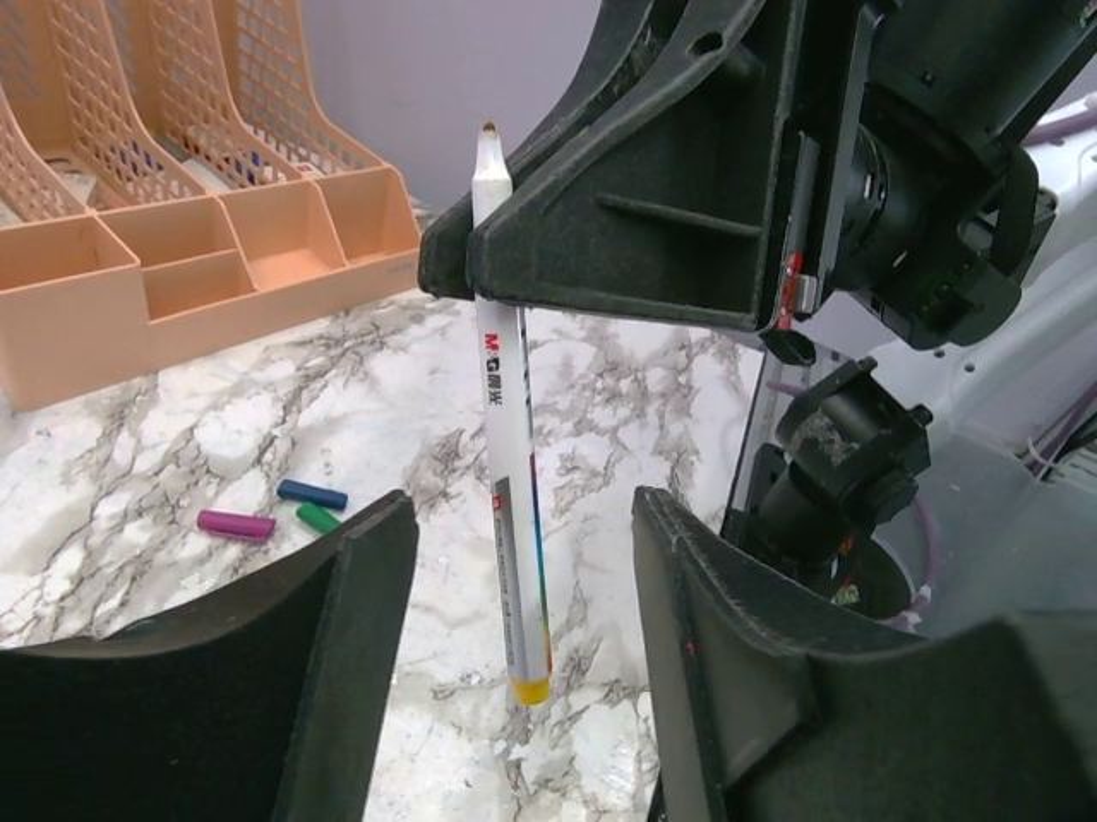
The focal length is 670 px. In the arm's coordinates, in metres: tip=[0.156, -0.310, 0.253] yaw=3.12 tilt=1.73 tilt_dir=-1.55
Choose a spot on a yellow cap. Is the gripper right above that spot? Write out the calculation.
Yellow cap: pixel (532, 692)
Going straight down, the gripper lands at: (522, 503)
Error right in the image: about 0.011 m
Error up in the image: about -0.024 m
Image right, in the arm's axes = (cos(yaw), sin(yaw)) = (cos(3.12), sin(3.12)) = (-1.000, 0.022)
Image up, in the arm's axes = (-sin(yaw), cos(yaw)) = (-0.022, -1.000)
Move = error right * image right + error up * image up = 0.011 * (-1.000, 0.022) + (-0.024) * (-0.022, -1.000) = (-0.010, 0.024) m
Target = tip + move = (0.156, -0.310) + (-0.010, 0.024) = (0.146, -0.286) m
Length of the move = sqrt((-0.010)^2 + 0.024^2) = 0.026 m
Lined up (within 0.02 m)? 0.026 >= 0.02, so no
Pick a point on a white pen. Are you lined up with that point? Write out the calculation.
White pen: pixel (504, 358)
Going straight down, the gripper lands at: (522, 503)
Error right in the image: about -0.011 m
Error up in the image: about 0.011 m
Image right, in the arm's axes = (cos(yaw), sin(yaw)) = (cos(3.12), sin(3.12)) = (-1.000, 0.022)
Image up, in the arm's axes = (-sin(yaw), cos(yaw)) = (-0.022, -1.000)
Move = error right * image right + error up * image up = -0.011 * (-1.000, 0.022) + 0.011 * (-0.022, -1.000) = (0.011, -0.011) m
Target = tip + move = (0.156, -0.310) + (0.011, -0.011) = (0.167, -0.321) m
Length of the move = sqrt(0.011^2 + (-0.011)^2) = 0.016 m
Lined up (within 0.02 m)? 0.016 < 0.02, so yes
